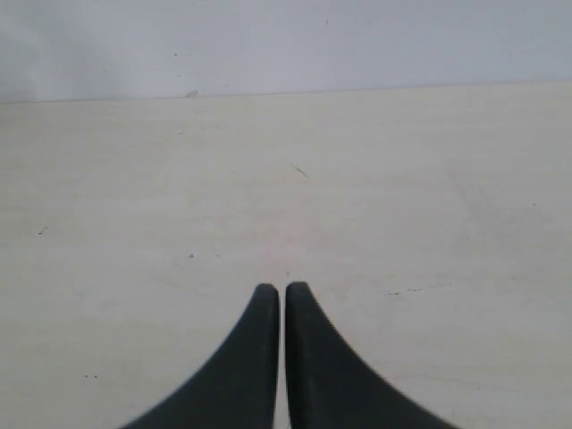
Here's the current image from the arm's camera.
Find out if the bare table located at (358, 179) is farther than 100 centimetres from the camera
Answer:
No
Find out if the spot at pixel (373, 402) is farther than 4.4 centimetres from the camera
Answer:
Yes
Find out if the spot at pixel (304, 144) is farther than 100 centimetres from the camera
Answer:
No
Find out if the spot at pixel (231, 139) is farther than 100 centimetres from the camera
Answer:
No
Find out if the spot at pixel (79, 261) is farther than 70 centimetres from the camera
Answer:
No
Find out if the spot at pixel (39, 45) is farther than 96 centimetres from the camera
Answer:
No
